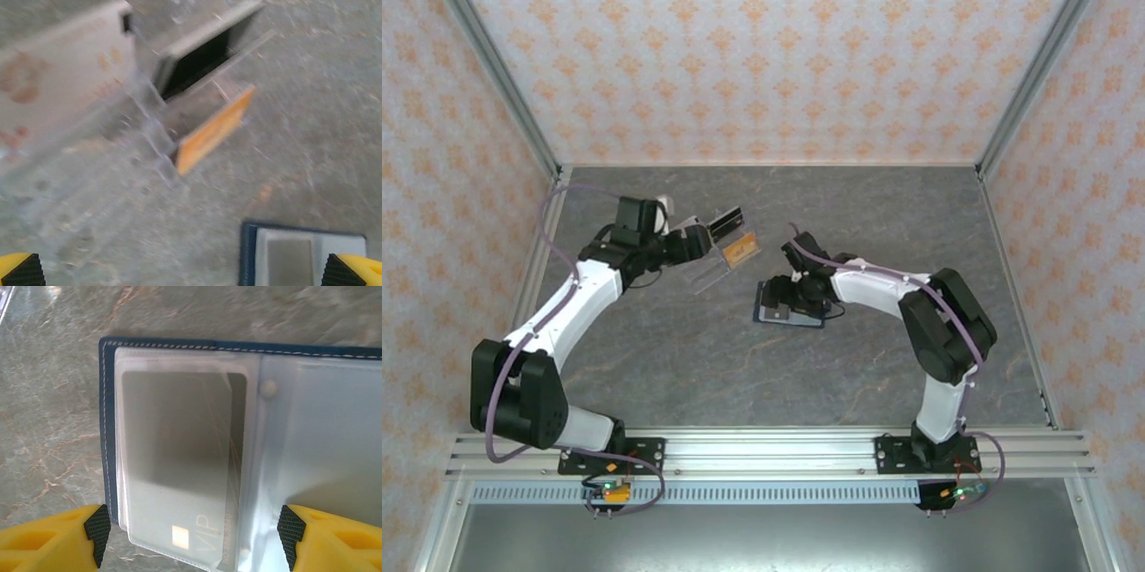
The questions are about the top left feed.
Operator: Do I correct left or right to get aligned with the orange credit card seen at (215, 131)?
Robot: Hmm, right.
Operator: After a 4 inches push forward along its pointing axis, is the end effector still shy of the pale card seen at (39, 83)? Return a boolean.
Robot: false
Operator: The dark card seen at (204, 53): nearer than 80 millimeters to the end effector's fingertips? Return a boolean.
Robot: false
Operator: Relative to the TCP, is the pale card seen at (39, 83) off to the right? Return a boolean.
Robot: false
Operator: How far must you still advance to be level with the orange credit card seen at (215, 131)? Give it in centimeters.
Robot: About 17.5 centimeters.
